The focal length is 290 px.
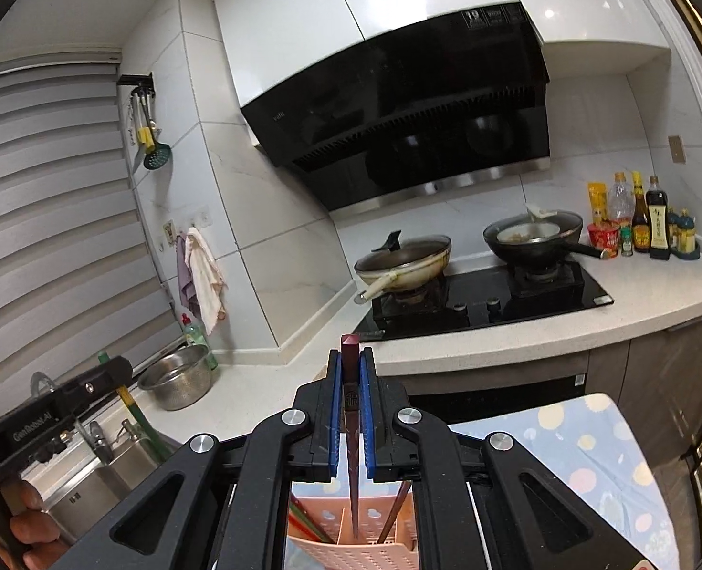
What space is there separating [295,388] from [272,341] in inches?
7.36

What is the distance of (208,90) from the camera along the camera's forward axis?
0.686 metres

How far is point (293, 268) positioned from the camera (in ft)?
3.145

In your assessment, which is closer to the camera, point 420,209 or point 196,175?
point 196,175

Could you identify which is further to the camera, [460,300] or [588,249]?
[460,300]

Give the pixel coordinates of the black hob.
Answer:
(487,299)

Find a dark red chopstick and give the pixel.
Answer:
(352, 423)

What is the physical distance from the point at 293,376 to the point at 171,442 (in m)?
0.383

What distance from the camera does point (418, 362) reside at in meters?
0.650

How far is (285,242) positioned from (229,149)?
35.1 cm

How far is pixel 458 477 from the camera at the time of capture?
0.050 metres

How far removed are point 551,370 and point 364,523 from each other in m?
0.521

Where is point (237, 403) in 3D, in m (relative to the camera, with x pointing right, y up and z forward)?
(-0.296, -0.309, 0.687)

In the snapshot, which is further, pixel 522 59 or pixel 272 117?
pixel 272 117

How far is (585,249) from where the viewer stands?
47.3 centimetres

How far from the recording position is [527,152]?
79.1 cm

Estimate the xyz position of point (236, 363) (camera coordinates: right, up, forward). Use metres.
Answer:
(-0.385, -0.264, 0.925)

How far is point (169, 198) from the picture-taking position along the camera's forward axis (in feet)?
2.635

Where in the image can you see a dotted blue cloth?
[602,462]

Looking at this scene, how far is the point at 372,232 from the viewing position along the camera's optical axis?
1209mm
